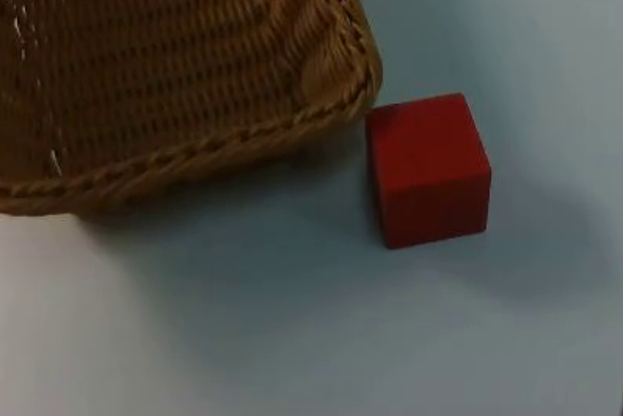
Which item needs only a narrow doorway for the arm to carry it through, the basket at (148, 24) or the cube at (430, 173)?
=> The cube.
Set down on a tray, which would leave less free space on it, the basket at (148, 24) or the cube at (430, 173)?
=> The basket.
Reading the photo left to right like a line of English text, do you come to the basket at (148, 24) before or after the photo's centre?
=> Before.
